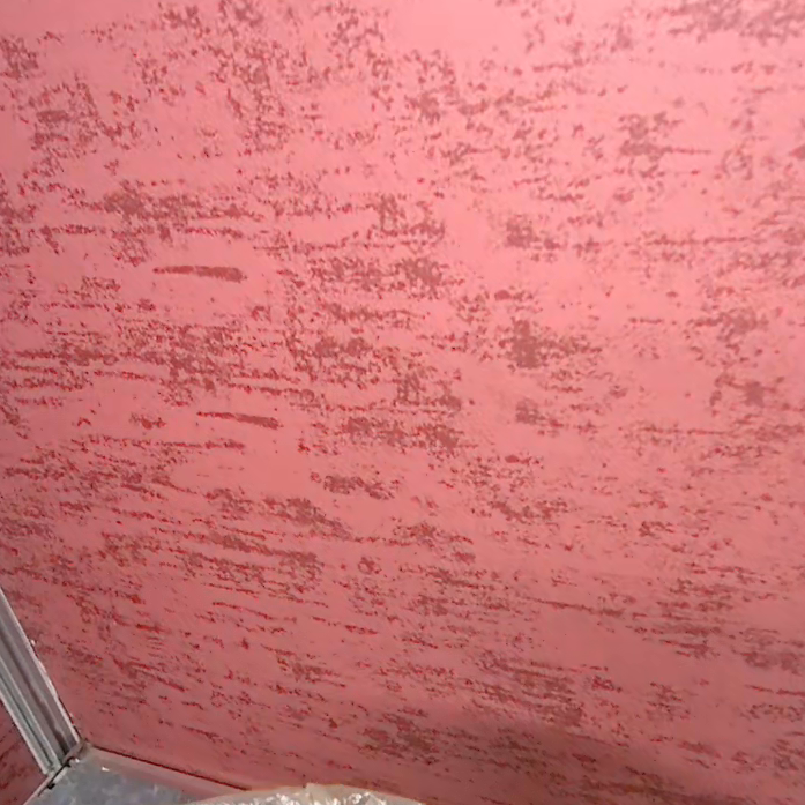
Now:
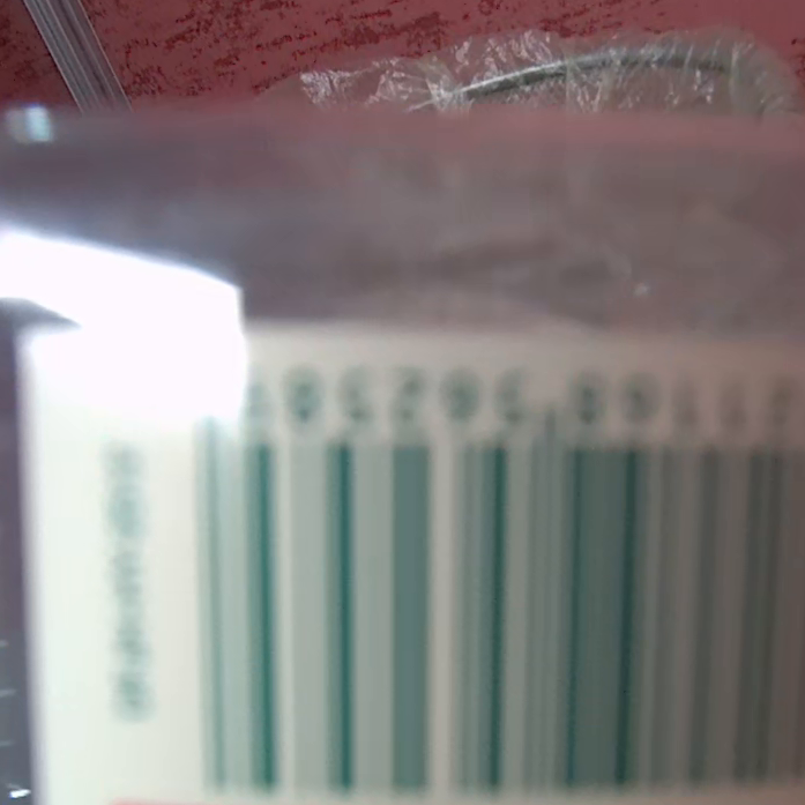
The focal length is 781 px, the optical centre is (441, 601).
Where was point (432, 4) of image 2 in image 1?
[309, 548]
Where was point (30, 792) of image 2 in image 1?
out of view
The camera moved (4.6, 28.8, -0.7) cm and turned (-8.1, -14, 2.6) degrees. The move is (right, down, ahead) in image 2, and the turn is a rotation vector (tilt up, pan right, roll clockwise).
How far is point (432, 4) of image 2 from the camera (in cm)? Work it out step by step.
Same point in image 1: (309, 548)
Lens distortion: small, but non-square pixels can throw off triangulation
Depth by eye ≈ 55.7 cm
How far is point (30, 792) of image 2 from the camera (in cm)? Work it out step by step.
Same point in image 1: out of view, so can't triangulate
Depth by eye ≈ 6.0 cm
